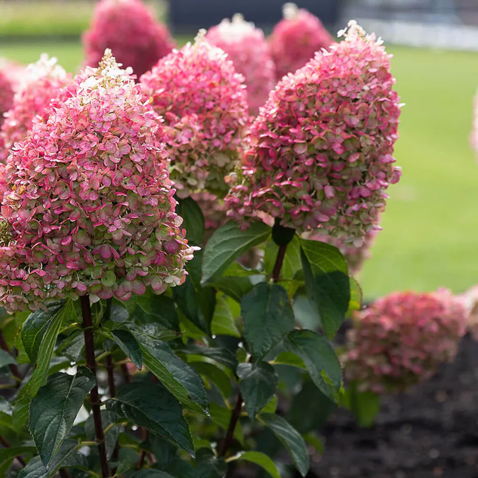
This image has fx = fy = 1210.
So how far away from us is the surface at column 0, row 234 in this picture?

36.6 inches.

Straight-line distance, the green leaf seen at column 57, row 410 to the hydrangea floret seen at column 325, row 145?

Best guess: 12.2 inches.

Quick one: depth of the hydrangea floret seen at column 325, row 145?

40.1 inches from the camera.

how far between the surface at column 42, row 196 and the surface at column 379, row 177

11.7 inches

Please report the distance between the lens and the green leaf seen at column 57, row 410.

Maybe 37.2 inches.

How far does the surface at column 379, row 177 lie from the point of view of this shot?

Its depth is about 40.9 inches.

